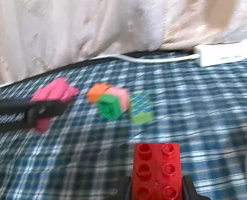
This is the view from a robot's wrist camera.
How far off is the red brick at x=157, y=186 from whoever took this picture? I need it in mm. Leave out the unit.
101
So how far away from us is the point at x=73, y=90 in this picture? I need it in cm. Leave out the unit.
36.6
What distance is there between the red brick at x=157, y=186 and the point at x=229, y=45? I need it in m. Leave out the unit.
0.389
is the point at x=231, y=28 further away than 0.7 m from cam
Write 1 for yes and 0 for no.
0
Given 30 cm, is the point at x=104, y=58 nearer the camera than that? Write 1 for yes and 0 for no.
0
